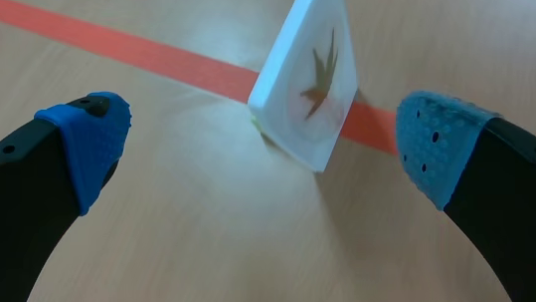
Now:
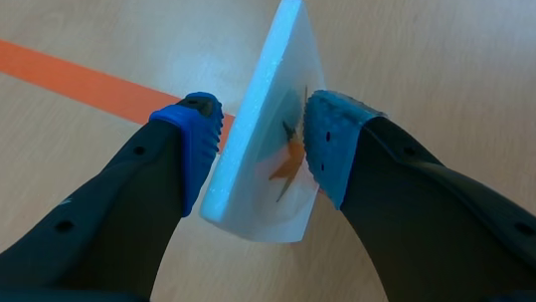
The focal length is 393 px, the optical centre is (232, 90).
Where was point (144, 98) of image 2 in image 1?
[178, 58]
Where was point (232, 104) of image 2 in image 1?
[253, 62]
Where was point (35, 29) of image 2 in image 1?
[81, 2]
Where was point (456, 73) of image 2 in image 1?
[448, 35]
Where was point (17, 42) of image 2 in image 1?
[65, 13]
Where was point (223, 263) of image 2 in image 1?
[244, 189]
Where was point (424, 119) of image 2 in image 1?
[418, 73]
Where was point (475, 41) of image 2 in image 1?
[466, 8]
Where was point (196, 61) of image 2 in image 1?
[223, 27]
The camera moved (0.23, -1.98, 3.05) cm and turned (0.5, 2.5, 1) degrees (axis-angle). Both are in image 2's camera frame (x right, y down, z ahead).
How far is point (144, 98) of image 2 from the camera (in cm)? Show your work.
In image 1: (178, 58)
Lens distortion: small
With the camera's turn undone = (178, 58) rotated by (-0.5, -2.5, -1) degrees = (160, 62)
Disparity in y = 62 - 98 = -36 px
Pixels from centre = 62 - 90 = -28 px
Depth = (focal length * move down - pixels from centre * move ahead) / disparity = (393 * (-1.98) - (-28) * 3.05) / (-36) = (-778.14 - (-85.4)) / (-36) = -692.74 / (-36) = 19.2 cm
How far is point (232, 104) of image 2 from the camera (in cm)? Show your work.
In image 1: (253, 62)
Lens distortion: small
With the camera's turn undone = (253, 62) rotated by (-0.5, -2.5, -1) degrees = (235, 65)
Disparity in y = 65 - 104 = -39 px
Pixels from centre = 65 - 90 = -25 px
Depth = (focal length * move down - pixels from centre * move ahead) / disparity = (393 * (-1.98) - (-25) * 3.05) / (-39) = (-778.14 - (-76.25)) / (-39) = -701.89 / (-39) = 18.0 cm
